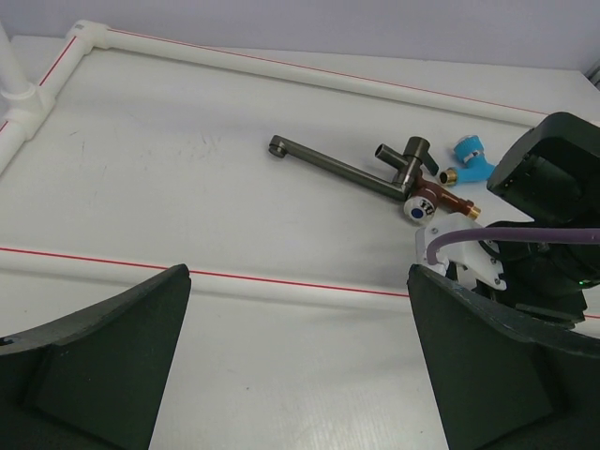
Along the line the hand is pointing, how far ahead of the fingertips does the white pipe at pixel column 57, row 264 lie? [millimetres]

122mm

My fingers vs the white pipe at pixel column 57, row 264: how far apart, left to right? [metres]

0.244m left

